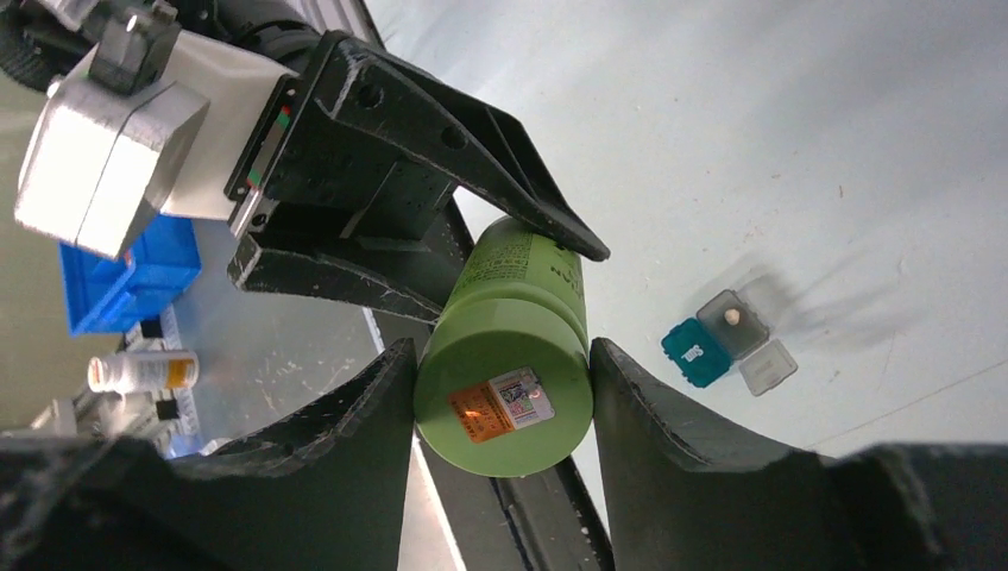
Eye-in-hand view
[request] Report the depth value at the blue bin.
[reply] 25.1 inches
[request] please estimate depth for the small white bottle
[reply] 24.0 inches
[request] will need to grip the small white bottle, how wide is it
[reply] 1.9 inches
